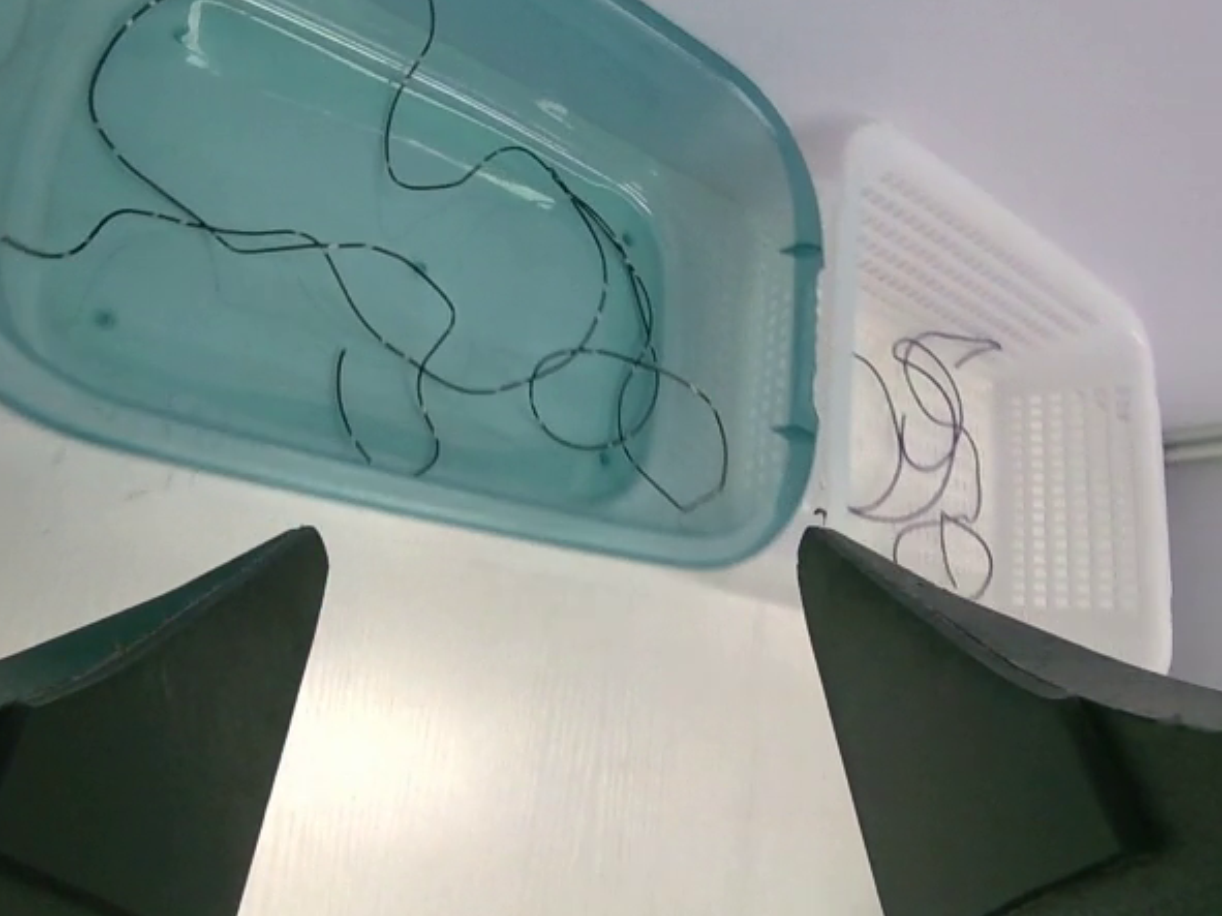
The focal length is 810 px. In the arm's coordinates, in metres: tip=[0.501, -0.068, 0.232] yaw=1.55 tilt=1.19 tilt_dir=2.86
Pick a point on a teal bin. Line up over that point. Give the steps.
Teal bin: pixel (418, 228)
Where the gripper would land: (250, 598)
Offset right in the image ≈ 0.060 m
Offset up in the image ≈ 0.175 m
Image right, in the arm's axes = (cos(yaw), sin(yaw)) = (cos(1.55), sin(1.55)) = (0.021, 1.000)
Image up, in the arm's axes = (-sin(yaw), cos(yaw)) = (-1.000, 0.021)
Move = offset right × image right + offset up × image up = 0.060 × (0.021, 1.000) + 0.175 × (-1.000, 0.021) = (-0.174, 0.064) m
Goal = tip + move = (0.501, -0.068) + (-0.174, 0.064) = (0.327, -0.004) m
Distance to move = √((-0.174)² + 0.064²) = 0.185 m
Already lined up (within 0.02 m)? 0.185 ≥ 0.02, so no
